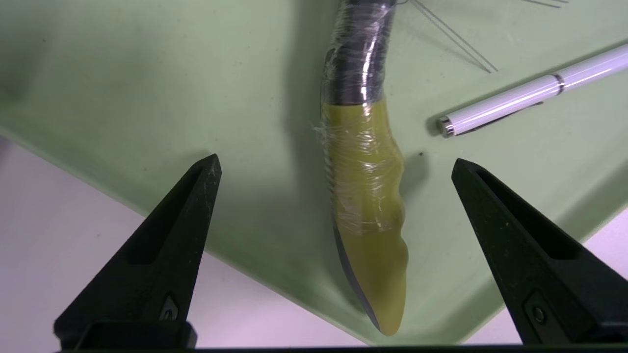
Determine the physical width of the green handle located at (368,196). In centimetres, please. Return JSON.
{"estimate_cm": 3}
